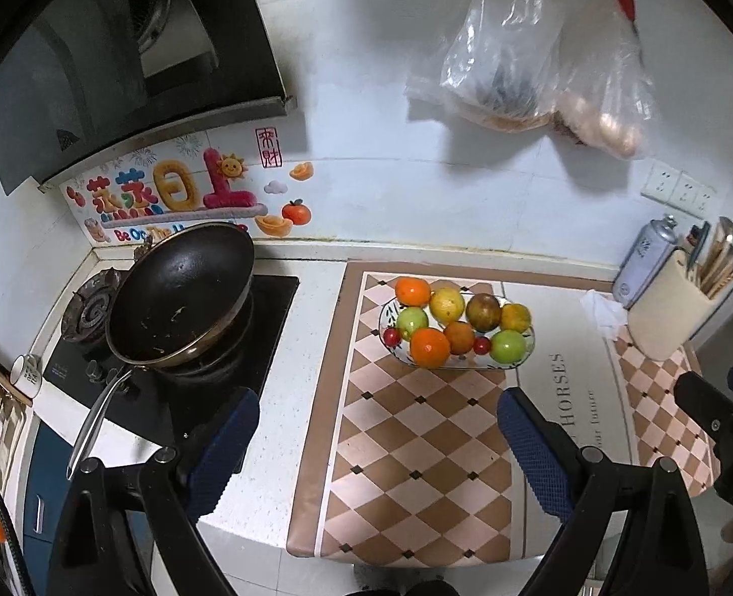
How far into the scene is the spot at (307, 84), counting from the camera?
I'd say 15.2 in.
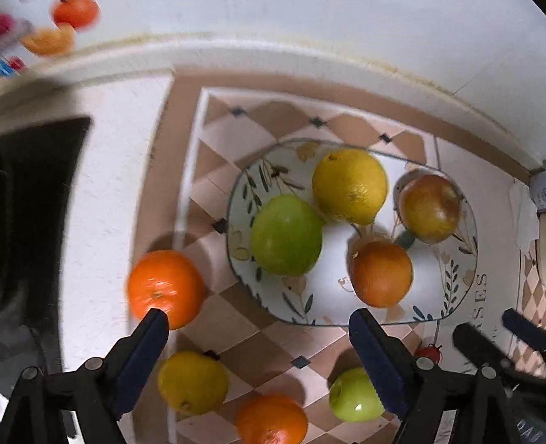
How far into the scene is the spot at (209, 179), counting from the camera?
I'd say 8.8 in.
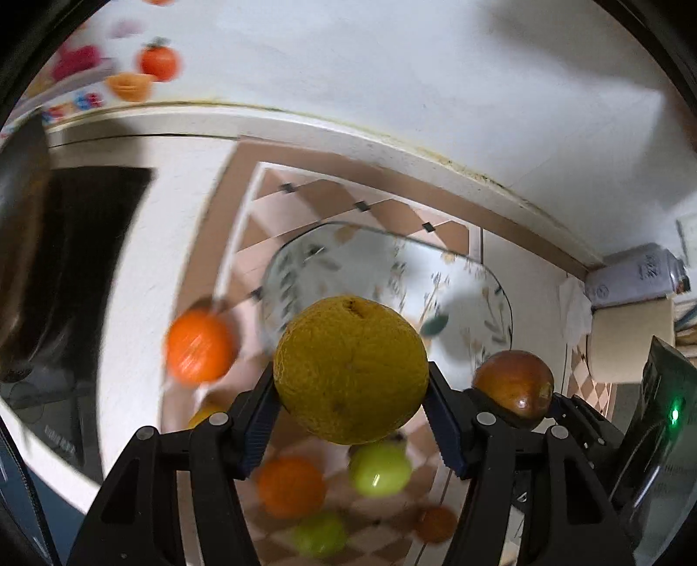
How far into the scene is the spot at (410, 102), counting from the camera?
I'd say 7.9 in.
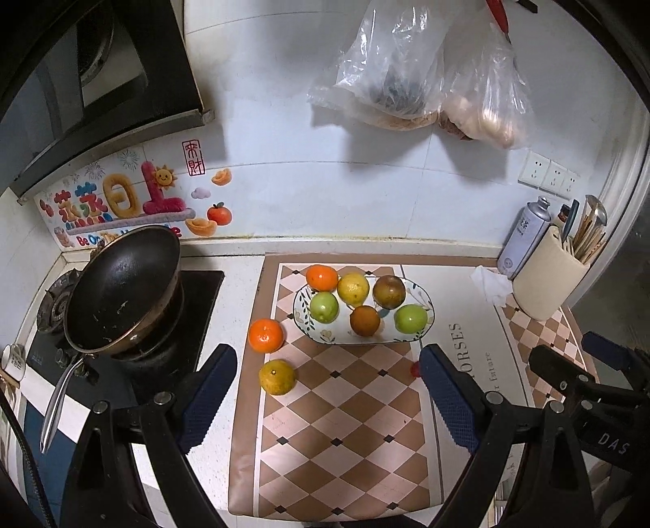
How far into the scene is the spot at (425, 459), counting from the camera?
I'd say 11.4 in.
